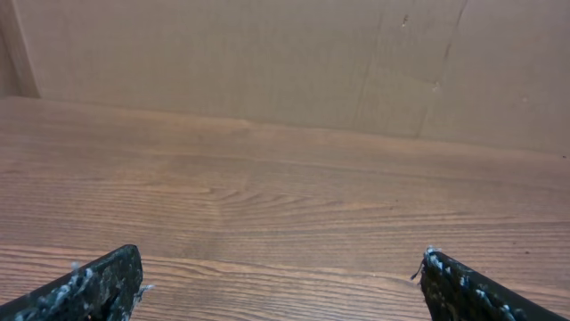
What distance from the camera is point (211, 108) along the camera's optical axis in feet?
2.001

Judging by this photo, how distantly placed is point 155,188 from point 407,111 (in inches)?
19.99

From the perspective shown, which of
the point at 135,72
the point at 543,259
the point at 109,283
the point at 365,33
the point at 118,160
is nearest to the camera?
the point at 109,283

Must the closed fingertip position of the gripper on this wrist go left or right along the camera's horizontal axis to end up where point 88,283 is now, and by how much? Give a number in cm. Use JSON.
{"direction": "left", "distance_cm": 4.7}

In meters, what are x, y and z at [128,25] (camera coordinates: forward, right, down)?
(0.537, -0.295, -0.254)

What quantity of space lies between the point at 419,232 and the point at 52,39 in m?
0.722

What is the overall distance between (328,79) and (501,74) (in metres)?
0.349

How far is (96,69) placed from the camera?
0.575 metres

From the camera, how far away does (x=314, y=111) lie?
61.3 cm

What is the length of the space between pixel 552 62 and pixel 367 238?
0.557 m

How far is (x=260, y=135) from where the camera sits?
0.566 m

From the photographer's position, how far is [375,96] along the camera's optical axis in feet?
1.959

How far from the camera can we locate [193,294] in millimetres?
260

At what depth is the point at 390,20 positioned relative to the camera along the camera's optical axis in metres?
0.532

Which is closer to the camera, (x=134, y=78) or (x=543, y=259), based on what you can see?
(x=543, y=259)

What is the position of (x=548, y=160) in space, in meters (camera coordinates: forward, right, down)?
(0.610, 0.559, -0.002)

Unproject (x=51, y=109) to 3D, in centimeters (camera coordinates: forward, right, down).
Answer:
(56.4, -46.2, -10.2)

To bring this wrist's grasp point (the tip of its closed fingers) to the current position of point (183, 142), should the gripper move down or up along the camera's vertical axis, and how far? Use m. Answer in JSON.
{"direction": "up", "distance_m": 0.067}

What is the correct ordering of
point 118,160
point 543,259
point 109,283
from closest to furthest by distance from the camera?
1. point 109,283
2. point 543,259
3. point 118,160

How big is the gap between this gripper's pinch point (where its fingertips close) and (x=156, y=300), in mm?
213

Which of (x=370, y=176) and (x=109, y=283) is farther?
(x=370, y=176)

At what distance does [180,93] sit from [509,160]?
69.3 centimetres

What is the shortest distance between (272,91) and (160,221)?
35.5 centimetres

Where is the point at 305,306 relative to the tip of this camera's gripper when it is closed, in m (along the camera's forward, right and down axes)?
(0.168, 0.019, 0.099)

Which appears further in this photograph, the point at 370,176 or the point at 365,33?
the point at 365,33

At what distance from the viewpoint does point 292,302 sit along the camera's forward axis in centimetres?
26.5

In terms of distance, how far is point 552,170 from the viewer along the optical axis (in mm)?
569
